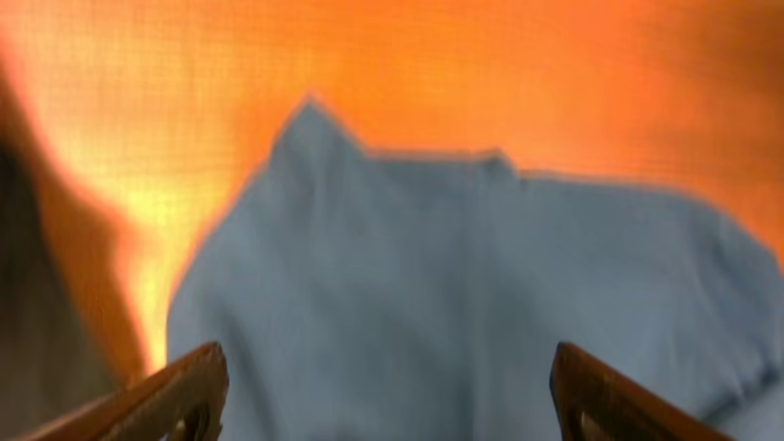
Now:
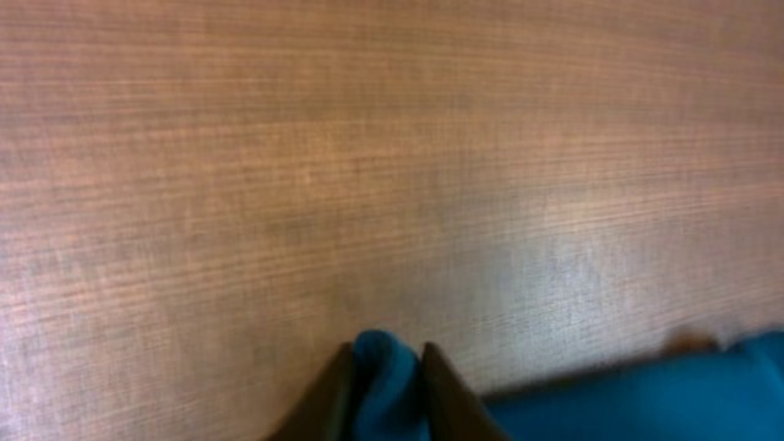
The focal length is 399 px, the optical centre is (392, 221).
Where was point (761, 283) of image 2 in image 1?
[524, 144]
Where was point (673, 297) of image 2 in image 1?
[468, 137]
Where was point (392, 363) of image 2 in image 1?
on the gripper
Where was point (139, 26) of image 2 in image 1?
out of view
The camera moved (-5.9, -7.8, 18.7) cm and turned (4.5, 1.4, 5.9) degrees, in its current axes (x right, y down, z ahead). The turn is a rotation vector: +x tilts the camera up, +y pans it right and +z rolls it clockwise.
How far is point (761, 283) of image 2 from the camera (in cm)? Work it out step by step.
Match in image 1: (524, 144)
Lens distortion: small
Corrected for the turn = (524, 144) rotated by (-4.5, -1.4, -5.9) degrees = (505, 164)
Shift in x = 505 - 761 = -256 px
Pixels from centre = 505 - 392 = 113 px
Depth = (focal length * move right - pixels from centre * move ahead) / shift = (399 * (-5.9) - 113 * 18.7) / (-256) = (-2354.1 - 2113.1) / (-256) = -4467.2 / (-256) = 17.4 cm
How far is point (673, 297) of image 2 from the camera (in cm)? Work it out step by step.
Match in image 1: (468, 137)
Lens distortion: small
Corrected for the turn = (468, 137) rotated by (-4.5, -1.4, -5.9) degrees = (450, 163)
Shift in x = 450 - 673 = -223 px
Pixels from centre = 450 - 392 = 58 px
Depth = (focal length * move right - pixels from centre * move ahead) / shift = (399 * (-5.9) - 58 * 18.7) / (-223) = (-2354.1 - 1084.6) / (-223) = -3438.7 / (-223) = 15.4 cm
